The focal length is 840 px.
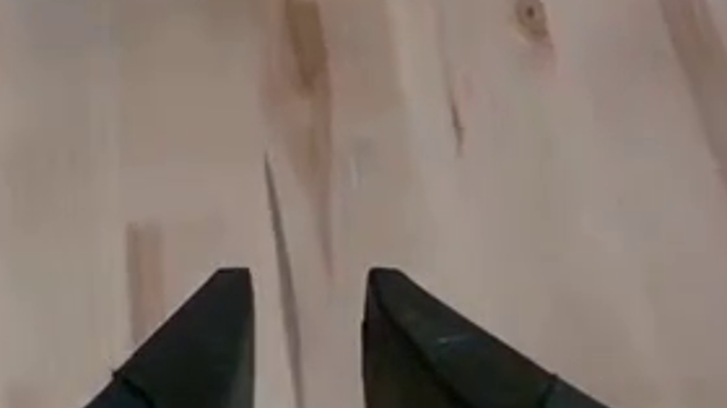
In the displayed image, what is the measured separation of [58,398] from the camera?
0.227m

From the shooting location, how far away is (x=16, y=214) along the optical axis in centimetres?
24.5

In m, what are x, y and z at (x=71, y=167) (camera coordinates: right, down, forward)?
(-0.090, -0.011, 0.249)

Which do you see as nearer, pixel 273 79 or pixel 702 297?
pixel 702 297

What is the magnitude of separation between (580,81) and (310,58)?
78mm

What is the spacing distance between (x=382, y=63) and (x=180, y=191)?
71 mm

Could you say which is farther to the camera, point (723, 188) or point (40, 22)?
point (40, 22)

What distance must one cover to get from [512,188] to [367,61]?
57 millimetres

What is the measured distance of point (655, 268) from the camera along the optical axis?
229 mm

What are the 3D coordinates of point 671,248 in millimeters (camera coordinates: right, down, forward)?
(78, 11, 230)

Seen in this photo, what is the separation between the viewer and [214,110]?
0.826 ft

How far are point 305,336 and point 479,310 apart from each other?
4.6 centimetres

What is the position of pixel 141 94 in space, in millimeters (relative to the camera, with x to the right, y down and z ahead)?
(-69, -34, 255)

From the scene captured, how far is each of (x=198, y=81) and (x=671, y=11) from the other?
139 mm

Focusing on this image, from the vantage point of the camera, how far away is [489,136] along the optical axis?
0.799ft

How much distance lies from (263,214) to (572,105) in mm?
92

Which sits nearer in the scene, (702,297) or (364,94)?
(702,297)

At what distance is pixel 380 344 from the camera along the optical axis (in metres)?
0.097

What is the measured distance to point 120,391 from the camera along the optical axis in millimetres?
70

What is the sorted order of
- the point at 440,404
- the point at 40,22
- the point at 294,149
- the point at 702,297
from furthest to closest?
the point at 40,22 > the point at 294,149 > the point at 702,297 > the point at 440,404

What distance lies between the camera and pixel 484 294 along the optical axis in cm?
22.9

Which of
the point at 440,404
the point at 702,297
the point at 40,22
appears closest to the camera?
the point at 440,404

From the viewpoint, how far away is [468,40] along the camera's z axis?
9.98 inches
